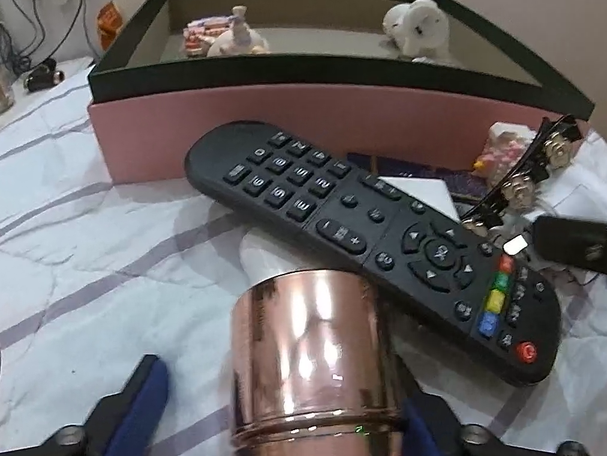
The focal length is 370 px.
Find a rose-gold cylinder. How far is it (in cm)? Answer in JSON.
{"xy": [315, 413], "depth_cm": 7.6}
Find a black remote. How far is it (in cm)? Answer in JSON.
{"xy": [482, 298], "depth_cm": 10.0}
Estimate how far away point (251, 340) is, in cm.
9.1
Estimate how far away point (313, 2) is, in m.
0.288
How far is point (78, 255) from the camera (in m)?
0.139
